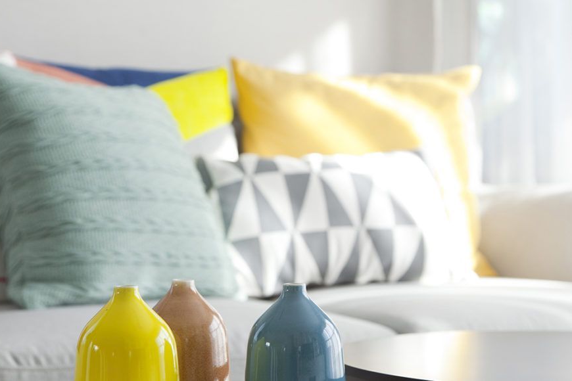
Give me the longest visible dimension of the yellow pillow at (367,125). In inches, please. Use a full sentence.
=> The longest side of the yellow pillow at (367,125) is approximately 20.2 inches.
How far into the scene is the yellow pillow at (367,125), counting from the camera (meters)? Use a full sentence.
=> The yellow pillow at (367,125) lies at roughly 2.918 meters from the camera.
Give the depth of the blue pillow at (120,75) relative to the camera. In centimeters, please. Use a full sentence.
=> In camera coordinates, the blue pillow at (120,75) has a depth of 279.1 centimeters.
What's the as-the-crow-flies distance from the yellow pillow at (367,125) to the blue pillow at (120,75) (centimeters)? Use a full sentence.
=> The estimated distance from the blue pillow at (120,75) to the yellow pillow at (367,125) is 53.3 centimeters.
